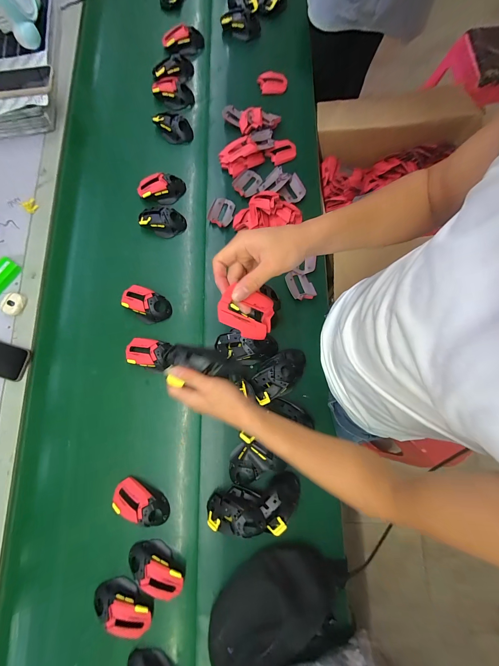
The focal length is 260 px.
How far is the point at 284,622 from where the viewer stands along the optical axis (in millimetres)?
435

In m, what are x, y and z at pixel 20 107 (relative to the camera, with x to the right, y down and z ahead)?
(-0.563, -0.548, 0.647)

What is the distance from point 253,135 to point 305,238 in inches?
22.12

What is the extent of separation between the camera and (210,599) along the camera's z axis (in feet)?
1.594

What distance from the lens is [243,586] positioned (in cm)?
48.1

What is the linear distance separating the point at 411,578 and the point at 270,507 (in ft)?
4.118

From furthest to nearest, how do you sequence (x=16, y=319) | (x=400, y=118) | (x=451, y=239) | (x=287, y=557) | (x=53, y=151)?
1. (x=400, y=118)
2. (x=53, y=151)
3. (x=16, y=319)
4. (x=287, y=557)
5. (x=451, y=239)

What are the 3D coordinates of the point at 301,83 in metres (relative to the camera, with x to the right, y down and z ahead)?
(0.140, -0.696, 0.791)

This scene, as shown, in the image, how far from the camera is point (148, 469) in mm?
544

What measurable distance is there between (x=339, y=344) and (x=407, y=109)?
0.785m

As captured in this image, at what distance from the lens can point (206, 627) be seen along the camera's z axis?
47.5cm

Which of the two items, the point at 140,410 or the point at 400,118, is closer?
the point at 140,410

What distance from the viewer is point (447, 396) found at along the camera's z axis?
0.801ft

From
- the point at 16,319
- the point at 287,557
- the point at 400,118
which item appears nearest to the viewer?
the point at 287,557

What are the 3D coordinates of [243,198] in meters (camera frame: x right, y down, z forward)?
(-0.019, -0.333, 0.687)

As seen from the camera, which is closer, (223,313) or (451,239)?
(451,239)

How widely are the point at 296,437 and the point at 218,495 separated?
282 mm

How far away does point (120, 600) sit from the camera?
45.9cm

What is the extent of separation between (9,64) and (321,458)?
114.8 centimetres

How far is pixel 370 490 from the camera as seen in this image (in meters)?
0.319

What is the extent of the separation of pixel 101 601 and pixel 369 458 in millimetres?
566

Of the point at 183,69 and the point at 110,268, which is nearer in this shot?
the point at 110,268

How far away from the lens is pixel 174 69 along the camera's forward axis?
29.61 inches
